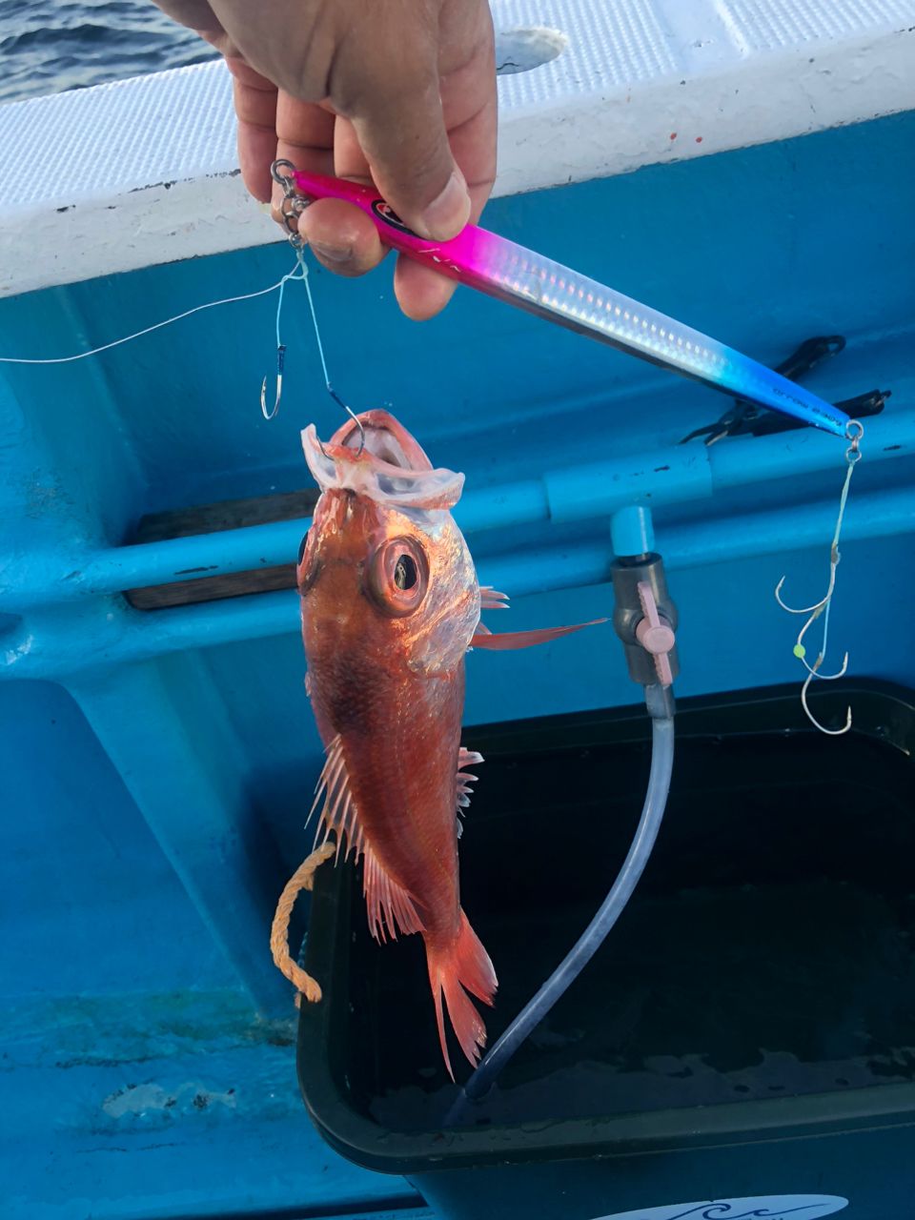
the orange rope grasp width: 1.0 cm.
the orange rope located at (283, 925) / the clear plastic hose located at (602, 913) distance: 22.8 cm.
